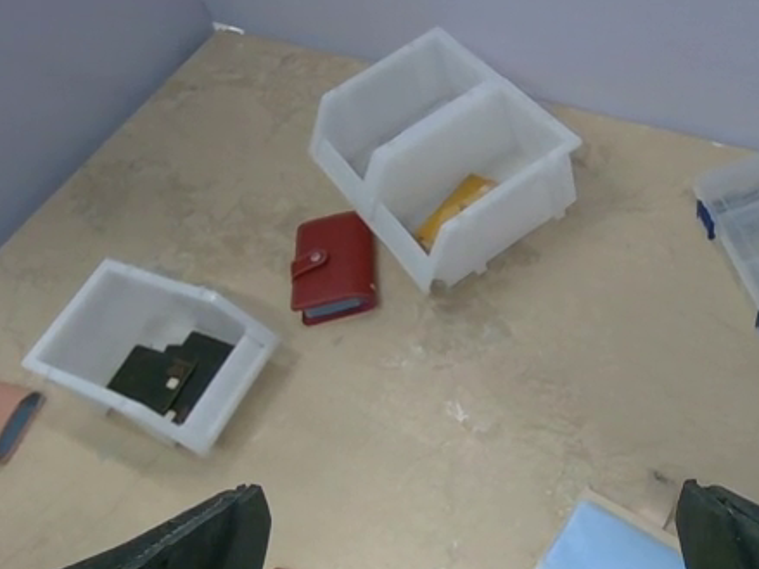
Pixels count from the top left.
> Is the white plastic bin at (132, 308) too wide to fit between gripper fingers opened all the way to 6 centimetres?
yes
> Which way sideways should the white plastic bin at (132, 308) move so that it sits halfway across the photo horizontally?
right
